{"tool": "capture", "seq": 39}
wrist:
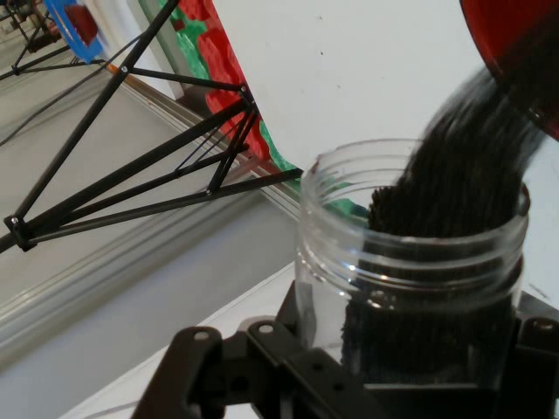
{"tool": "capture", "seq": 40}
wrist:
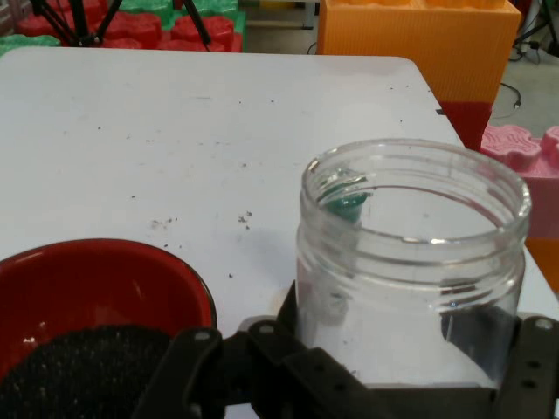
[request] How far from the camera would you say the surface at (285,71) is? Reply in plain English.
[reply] It's 733 millimeters away.
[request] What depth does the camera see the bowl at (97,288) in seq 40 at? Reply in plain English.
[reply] It's roughly 343 millimeters from the lens.
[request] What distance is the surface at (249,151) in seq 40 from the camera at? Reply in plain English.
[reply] Approximately 553 millimeters.
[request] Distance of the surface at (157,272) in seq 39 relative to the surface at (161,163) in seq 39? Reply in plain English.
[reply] Around 478 millimeters.
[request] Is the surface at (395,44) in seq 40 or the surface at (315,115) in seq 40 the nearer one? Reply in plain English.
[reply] Should be the surface at (315,115) in seq 40.
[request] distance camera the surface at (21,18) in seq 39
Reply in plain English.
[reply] Somewhere near 3317 millimeters.
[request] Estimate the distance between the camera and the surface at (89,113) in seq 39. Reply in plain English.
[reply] Around 842 millimeters.
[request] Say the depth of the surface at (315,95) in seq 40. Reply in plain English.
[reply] That's 673 millimeters.
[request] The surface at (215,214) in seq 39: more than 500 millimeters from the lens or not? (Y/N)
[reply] Y
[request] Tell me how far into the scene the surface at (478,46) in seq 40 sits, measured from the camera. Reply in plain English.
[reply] 837 millimeters, roughly.
